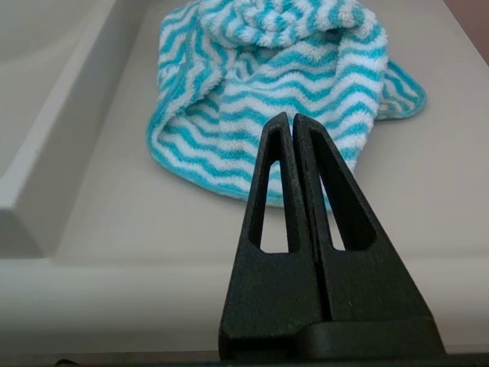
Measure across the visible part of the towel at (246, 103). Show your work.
Real size ≈ 19.1 cm
Edges: (168, 169), (362, 6)
Size in pixels = sqrt((362 - 168)^2 + (169 - 6)^2) = 253 px
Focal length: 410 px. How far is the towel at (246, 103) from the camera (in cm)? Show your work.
Distance = focal length * real size / size in pixels = 410 * 19.1 / 253 = 31.0 cm
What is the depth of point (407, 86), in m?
0.35
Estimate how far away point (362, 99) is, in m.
0.30
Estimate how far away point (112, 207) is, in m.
0.29
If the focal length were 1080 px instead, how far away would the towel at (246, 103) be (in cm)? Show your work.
Distance = focal length * real size / size in pixels = 1080 * 19.1 / 253 = 81.5 cm
